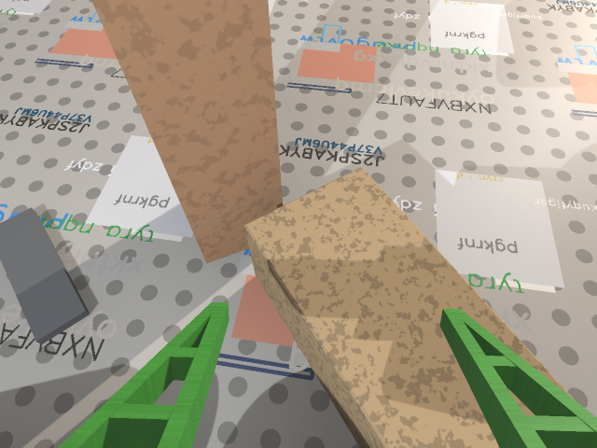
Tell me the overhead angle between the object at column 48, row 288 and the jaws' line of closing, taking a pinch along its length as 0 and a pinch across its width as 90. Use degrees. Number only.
50
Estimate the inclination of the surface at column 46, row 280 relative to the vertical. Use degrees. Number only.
90
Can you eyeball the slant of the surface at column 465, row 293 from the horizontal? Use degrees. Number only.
0
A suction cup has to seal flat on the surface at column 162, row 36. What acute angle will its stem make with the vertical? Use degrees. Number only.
90
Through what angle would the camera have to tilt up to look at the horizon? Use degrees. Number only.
57
